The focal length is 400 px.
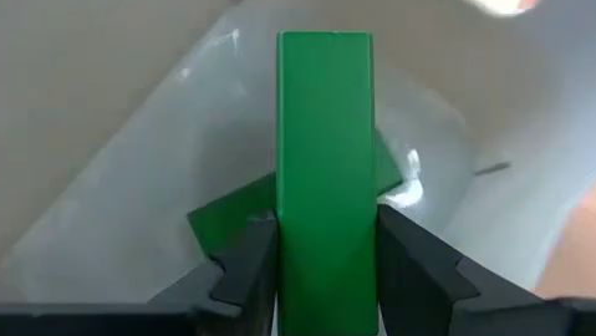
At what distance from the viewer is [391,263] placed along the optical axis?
3.55 inches

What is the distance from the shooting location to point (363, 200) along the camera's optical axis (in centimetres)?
9.7

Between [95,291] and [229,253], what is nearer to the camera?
[229,253]

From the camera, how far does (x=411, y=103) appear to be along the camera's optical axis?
0.164 meters

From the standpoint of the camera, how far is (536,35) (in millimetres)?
118

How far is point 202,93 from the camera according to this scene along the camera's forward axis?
157 mm

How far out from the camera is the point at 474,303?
6.2 centimetres

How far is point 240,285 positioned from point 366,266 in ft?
0.129

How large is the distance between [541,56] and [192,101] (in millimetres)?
120

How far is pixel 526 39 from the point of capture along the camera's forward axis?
121 mm

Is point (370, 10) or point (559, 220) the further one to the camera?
point (370, 10)

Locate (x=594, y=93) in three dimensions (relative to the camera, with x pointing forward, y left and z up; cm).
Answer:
(11.2, -8.2, 2.1)

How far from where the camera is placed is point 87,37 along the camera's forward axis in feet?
0.357

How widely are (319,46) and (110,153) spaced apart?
3.58 inches

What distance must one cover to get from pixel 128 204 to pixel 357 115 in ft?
0.299

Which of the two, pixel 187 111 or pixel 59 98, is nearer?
pixel 59 98

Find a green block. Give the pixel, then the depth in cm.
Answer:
(322, 166), 9.7 cm

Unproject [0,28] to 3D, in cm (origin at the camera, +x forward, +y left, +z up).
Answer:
(8.4, 6.4, 3.0)
